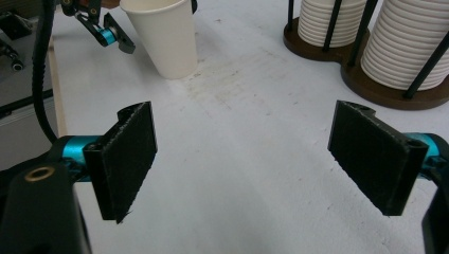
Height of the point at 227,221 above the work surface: 0.0cm.
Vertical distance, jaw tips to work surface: 8.7cm.
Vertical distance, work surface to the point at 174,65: 2.1cm.
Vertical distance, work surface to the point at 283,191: 0.0cm.
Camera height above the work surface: 17.8cm.
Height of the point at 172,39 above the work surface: 5.7cm.
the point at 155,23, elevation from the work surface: 7.8cm.
